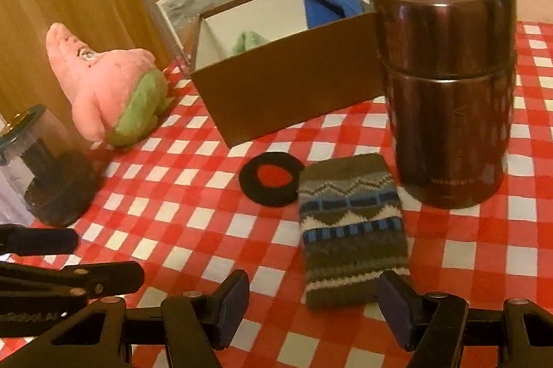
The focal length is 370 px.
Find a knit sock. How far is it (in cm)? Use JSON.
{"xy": [348, 201], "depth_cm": 33.0}
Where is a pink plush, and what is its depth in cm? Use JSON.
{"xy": [97, 82], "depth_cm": 46.0}
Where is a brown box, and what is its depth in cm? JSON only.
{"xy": [304, 74], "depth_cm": 41.0}
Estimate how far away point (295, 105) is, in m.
0.439
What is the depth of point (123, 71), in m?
0.478
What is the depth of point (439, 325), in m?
0.078
